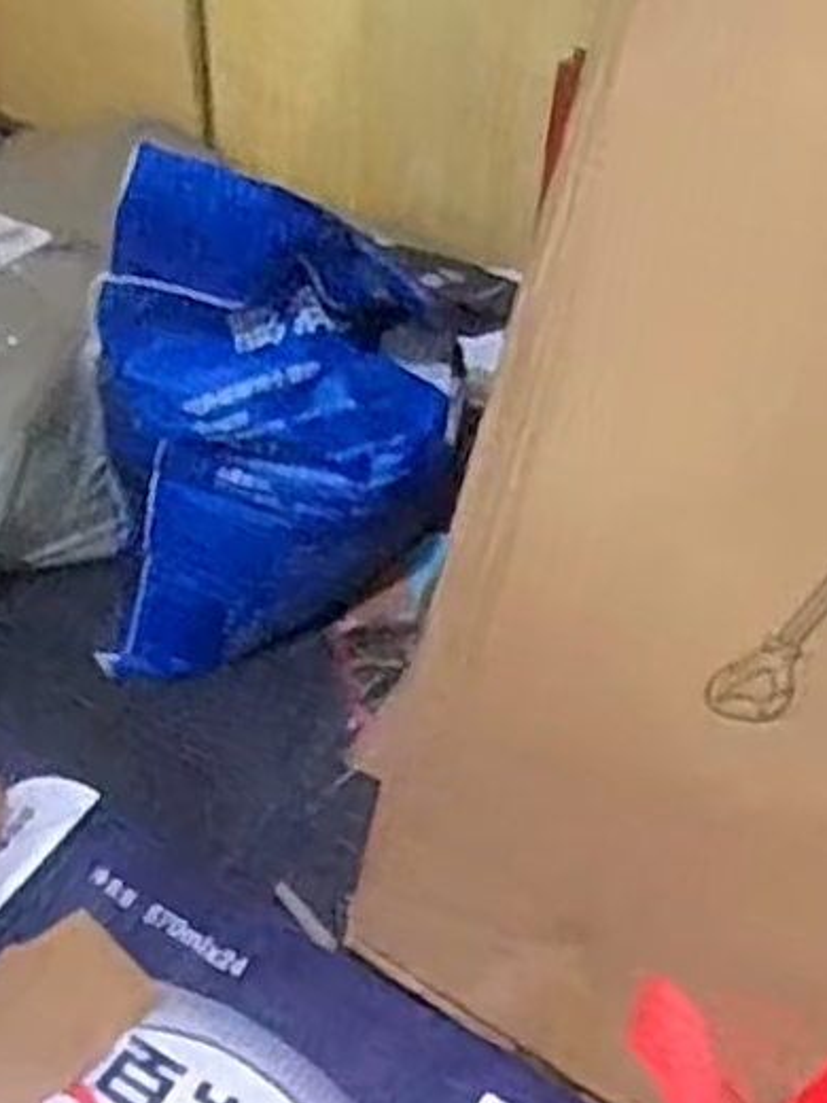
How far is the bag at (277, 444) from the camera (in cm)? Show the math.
Edge pixels: (176, 149), (176, 678)
Real span ≈ 34.6 cm
Span in the image = 678 − 149 = 529 px
Focal length ≈ 1500 px
Depth = focal length × real span ÷ span in the image = 1500 × 34.6 ÷ 529 = 98.1 cm
